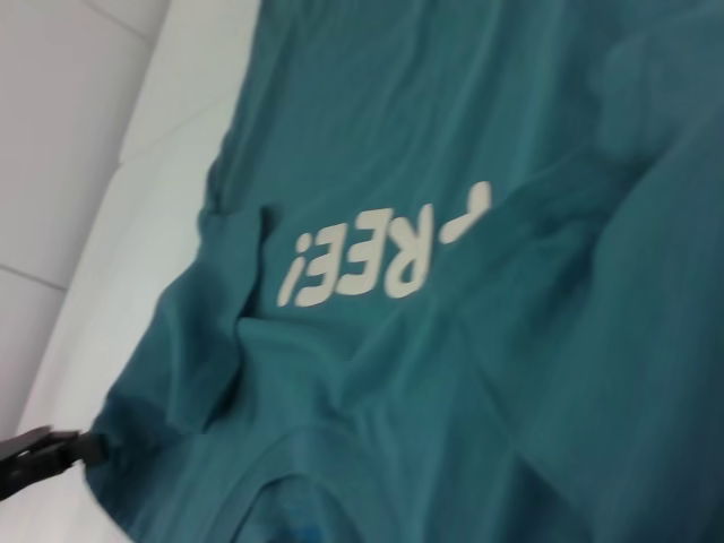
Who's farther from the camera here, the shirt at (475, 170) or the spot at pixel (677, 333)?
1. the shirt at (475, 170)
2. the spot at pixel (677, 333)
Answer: 1. the shirt at (475, 170)
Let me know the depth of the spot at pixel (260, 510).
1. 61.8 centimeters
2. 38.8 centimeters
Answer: 2. 38.8 centimeters
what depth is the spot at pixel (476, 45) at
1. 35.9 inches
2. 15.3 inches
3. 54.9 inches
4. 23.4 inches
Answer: 2. 15.3 inches
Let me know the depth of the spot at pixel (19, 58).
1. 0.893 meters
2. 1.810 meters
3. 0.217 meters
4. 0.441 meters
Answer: 1. 0.893 meters
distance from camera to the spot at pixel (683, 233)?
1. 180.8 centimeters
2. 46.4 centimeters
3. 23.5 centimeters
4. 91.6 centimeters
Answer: 3. 23.5 centimeters
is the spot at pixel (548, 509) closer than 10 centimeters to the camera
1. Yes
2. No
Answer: 2. No
